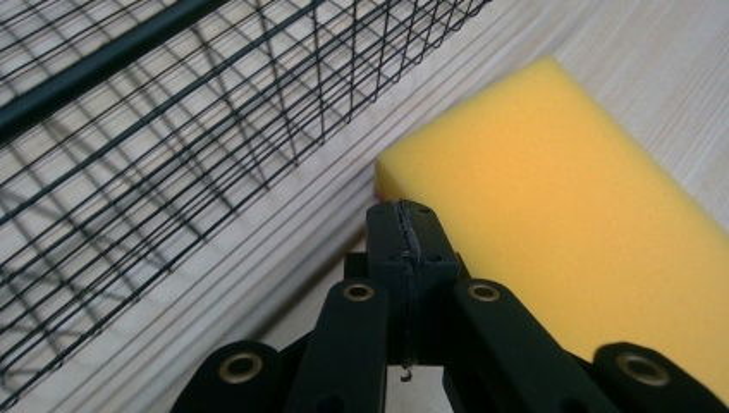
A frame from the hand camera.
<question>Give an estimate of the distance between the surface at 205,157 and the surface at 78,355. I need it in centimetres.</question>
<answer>7.3 centimetres.</answer>
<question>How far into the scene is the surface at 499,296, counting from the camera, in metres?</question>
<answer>0.069 metres.</answer>
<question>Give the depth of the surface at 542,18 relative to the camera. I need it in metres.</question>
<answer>0.168 metres.</answer>
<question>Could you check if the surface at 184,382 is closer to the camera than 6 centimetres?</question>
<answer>No.</answer>
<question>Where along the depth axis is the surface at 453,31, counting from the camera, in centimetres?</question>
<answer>16.3 centimetres.</answer>
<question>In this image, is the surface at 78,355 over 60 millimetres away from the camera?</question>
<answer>Yes.</answer>
